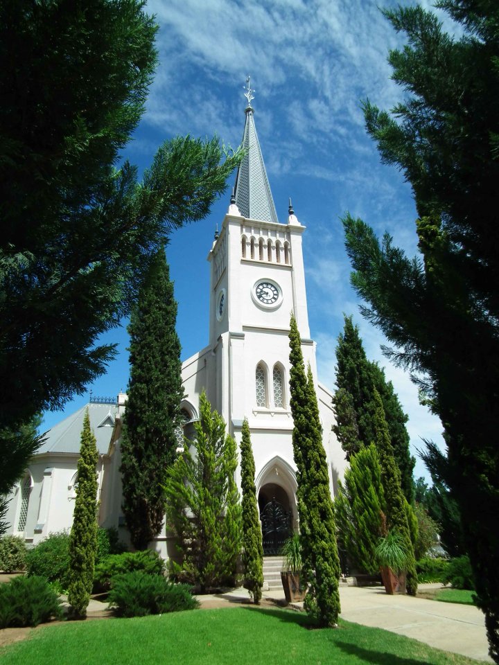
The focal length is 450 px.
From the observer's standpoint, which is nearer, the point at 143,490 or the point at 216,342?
the point at 143,490

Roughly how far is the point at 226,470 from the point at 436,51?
14.7m

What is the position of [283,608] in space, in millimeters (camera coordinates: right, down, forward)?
(920, 7410, 11945)

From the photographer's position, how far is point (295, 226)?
2611cm

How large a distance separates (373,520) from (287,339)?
1014 centimetres

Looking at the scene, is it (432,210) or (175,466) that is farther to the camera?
(175,466)

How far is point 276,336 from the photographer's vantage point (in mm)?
23406

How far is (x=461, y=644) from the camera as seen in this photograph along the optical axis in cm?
771

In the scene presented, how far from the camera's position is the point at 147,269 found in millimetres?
5211

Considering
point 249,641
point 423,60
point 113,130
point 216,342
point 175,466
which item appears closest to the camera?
point 113,130

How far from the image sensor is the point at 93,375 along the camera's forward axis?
4.88m

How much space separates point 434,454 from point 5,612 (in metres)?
10.7

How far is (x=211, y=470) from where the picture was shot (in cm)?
1669

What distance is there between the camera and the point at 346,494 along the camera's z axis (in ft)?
63.7

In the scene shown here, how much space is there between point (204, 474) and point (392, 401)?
11.1m

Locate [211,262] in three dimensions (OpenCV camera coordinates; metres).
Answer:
(-2.45, -4.56, 28.88)

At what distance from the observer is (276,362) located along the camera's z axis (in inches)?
898

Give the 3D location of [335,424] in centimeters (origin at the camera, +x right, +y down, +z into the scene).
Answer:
(441, 477, 2294)

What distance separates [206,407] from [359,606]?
8.42 metres

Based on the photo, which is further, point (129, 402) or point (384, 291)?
point (129, 402)

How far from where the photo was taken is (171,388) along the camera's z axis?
64.6ft

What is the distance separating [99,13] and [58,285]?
96.6 inches

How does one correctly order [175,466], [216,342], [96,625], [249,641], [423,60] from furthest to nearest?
[216,342], [175,466], [96,625], [249,641], [423,60]
